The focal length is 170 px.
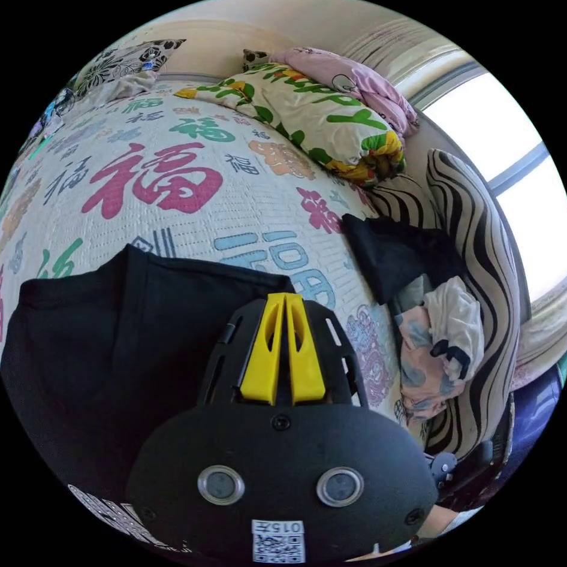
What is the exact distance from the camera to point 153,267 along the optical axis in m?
0.12

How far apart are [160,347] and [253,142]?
1.515 feet

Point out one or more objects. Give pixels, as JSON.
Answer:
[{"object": "striped cushion", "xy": [475, 237]}, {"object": "shirt", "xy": [115, 344]}]

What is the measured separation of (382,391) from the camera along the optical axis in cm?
22.3

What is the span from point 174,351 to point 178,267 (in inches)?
2.95

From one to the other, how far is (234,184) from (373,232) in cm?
32.5

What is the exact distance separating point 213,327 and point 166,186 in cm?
20.0

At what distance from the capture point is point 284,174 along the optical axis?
0.33 meters

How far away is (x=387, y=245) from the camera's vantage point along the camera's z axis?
13.31 inches

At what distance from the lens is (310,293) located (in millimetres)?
223

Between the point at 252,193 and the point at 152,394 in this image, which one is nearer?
the point at 152,394

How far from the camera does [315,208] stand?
323 mm

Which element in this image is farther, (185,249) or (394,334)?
(394,334)

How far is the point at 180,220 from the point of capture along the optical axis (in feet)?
0.55

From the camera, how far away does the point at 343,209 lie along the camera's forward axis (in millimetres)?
397

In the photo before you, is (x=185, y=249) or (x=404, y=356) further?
(x=404, y=356)

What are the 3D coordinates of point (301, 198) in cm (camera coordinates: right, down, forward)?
(3.5, -17.0, 31.2)

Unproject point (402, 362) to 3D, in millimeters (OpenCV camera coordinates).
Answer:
(241, 158, 267)
